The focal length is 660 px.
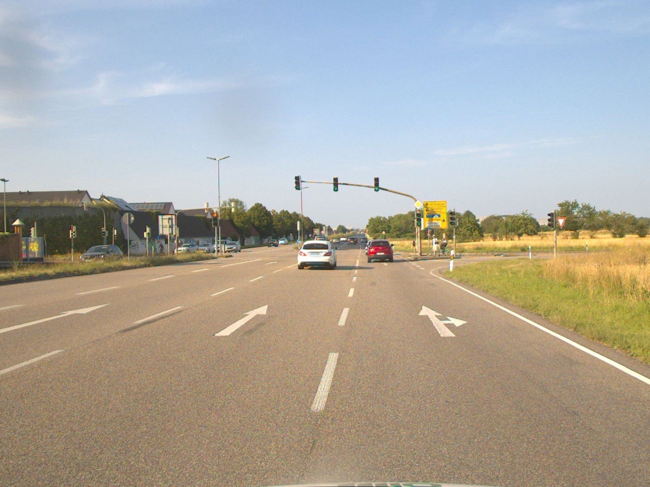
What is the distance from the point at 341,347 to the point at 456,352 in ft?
5.41

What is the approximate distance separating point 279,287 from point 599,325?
38.2 feet

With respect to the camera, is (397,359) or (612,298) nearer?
(397,359)

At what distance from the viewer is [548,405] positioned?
614 cm

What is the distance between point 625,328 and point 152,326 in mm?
7879

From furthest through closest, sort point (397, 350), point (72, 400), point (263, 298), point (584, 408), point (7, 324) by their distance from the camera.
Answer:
point (263, 298) > point (7, 324) > point (397, 350) > point (72, 400) > point (584, 408)

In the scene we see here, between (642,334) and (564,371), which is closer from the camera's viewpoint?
(564,371)

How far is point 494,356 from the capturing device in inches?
332

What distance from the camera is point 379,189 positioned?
55194mm

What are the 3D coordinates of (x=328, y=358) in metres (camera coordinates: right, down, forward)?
(0.04, 1.39, 8.28)

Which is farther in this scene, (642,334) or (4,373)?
(642,334)

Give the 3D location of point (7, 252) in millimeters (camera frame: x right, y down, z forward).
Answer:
(-21078, 553, 44605)

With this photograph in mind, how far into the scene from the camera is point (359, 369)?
304 inches

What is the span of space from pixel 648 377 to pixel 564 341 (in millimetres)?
2536

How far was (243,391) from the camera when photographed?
6664 millimetres

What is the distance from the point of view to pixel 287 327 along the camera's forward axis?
1137cm

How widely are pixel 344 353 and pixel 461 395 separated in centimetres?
262

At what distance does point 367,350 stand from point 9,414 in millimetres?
4532

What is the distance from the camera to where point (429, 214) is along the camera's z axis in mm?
55730

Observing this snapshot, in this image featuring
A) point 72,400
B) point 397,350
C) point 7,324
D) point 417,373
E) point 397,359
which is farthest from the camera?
point 7,324

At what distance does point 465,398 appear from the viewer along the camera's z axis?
20.4 feet

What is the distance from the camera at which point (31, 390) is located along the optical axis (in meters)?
6.80

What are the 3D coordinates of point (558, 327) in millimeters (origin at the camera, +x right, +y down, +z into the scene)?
(3984, 1367, 11042)
